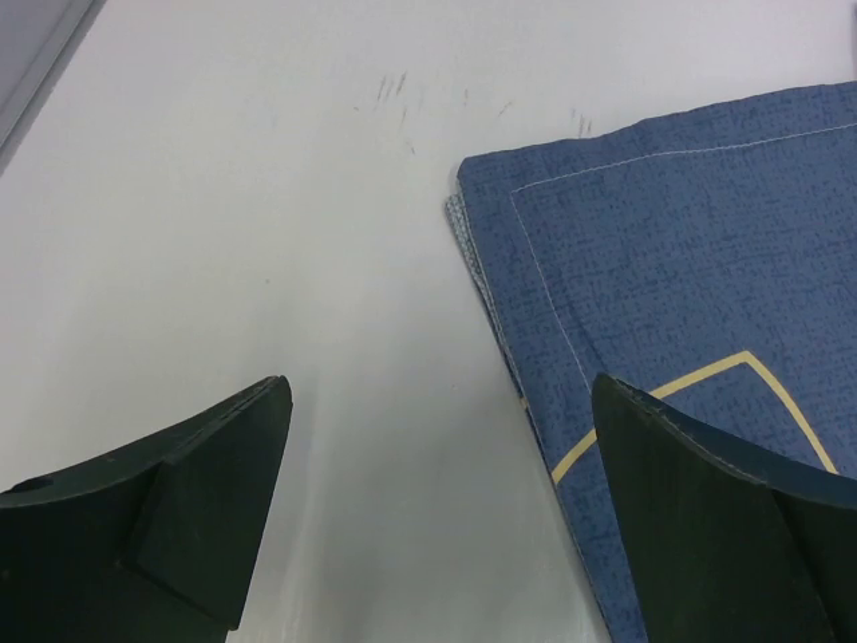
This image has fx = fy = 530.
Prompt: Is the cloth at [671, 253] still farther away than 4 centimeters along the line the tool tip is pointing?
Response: Yes.

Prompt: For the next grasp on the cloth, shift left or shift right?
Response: Right.

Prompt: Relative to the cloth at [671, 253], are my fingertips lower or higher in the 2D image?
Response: Lower.

